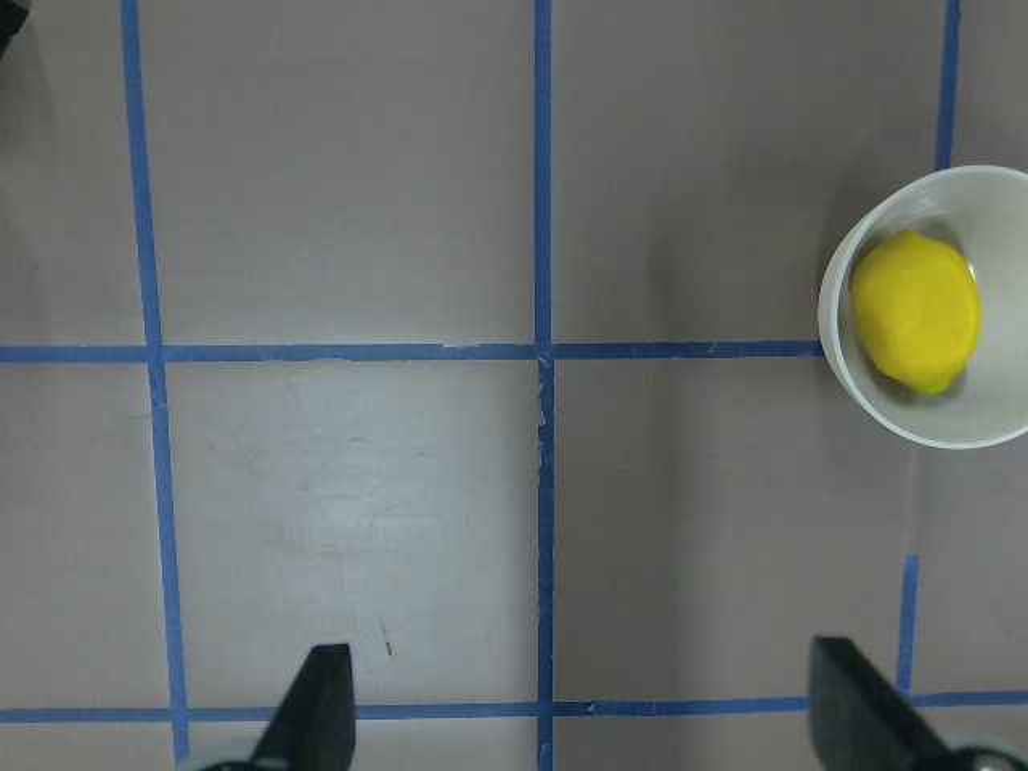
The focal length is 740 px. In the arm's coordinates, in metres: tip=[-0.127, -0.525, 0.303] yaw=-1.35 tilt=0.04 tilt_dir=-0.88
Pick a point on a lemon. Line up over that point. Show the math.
Lemon: at (916, 314)
Where the gripper would land: (525, 433)
Gap right in the image ≈ 0.214 m
Gap up in the image ≈ 0.071 m
Image right, in the arm's axes = (cos(yaw), sin(yaw)) = (cos(-1.35), sin(-1.35)) = (0.219, -0.976)
Image up, in the arm's axes = (-sin(yaw), cos(yaw)) = (0.976, 0.219)
Move = gap right × image right + gap up × image up = 0.214 × (0.219, -0.976) + 0.071 × (0.976, 0.219) = (0.116, -0.193) m
New position = tip + move = (-0.127, -0.525) + (0.116, -0.193) = (-0.011, -0.718) m
Length of the move = √(0.116² + (-0.193)²) = 0.225 m
Already lined up (within 0.02 m)? 0.225 ≥ 0.02, so no
